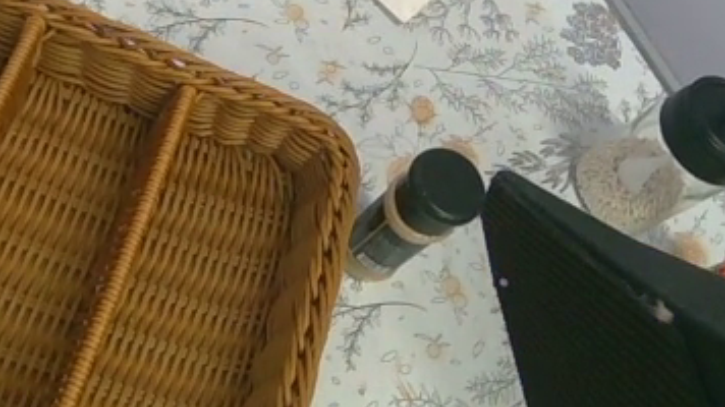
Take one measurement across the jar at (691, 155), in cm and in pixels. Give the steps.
Real size ≈ 6.2 cm
Edges: (661, 98), (711, 193)
Apparent size = sqrt((711 - 661)^2 + (193 - 98)^2) = 107 px
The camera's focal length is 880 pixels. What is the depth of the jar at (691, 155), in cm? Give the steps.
Depth = focal length * real size / apparent size = 880 * 6.2 / 107 = 51.0 cm
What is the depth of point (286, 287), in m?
0.467
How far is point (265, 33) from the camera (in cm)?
57.8
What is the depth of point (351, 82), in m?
0.579
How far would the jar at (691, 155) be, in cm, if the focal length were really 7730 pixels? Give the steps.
Depth = focal length * real size / apparent size = 7730 * 6.2 / 107 = 447.9 cm
